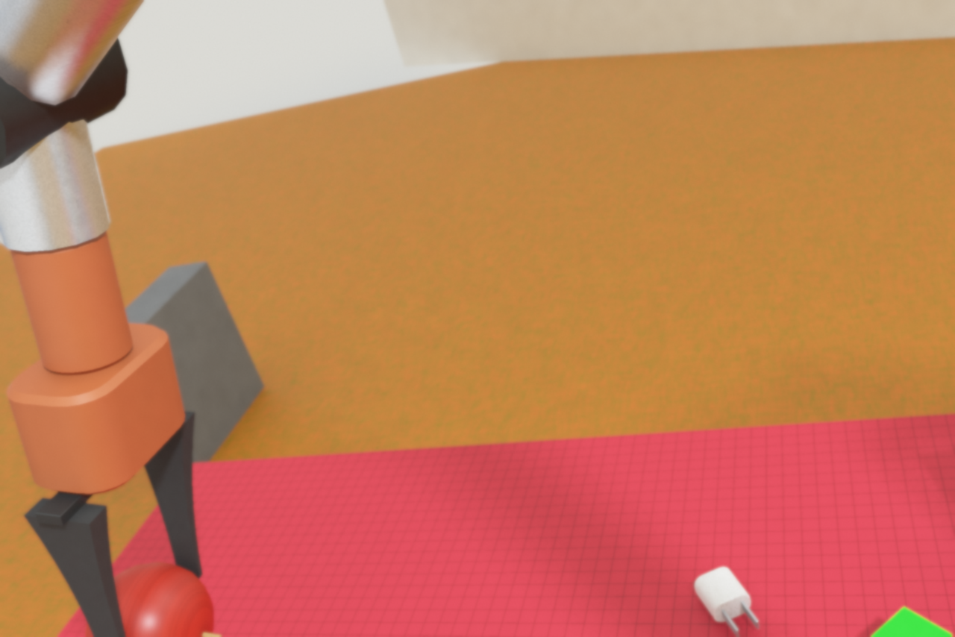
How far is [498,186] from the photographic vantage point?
133.86 inches

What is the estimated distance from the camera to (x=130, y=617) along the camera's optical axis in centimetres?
50.1

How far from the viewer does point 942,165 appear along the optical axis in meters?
2.597

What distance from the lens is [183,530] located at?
542mm

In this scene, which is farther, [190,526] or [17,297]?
[17,297]

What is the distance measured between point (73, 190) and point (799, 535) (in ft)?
1.533

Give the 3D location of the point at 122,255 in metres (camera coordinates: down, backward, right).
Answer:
(-0.260, -3.921, -1.461)

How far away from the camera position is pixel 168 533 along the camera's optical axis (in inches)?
21.50

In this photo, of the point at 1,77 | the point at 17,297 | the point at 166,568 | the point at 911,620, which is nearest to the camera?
the point at 1,77

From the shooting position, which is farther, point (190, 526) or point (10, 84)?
point (190, 526)

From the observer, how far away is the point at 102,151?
5.803 m

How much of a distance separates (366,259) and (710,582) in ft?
8.720

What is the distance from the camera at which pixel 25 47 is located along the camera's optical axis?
0.340 metres

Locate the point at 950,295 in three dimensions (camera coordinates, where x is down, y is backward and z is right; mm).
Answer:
(-49, -2067, 1028)

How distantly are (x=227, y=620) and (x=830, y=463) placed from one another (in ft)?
1.439

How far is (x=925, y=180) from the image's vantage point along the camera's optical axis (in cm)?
255.4

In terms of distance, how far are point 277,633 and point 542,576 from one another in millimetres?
190

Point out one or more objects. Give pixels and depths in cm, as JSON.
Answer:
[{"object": "plug", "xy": [724, 597], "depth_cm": 55.8}]
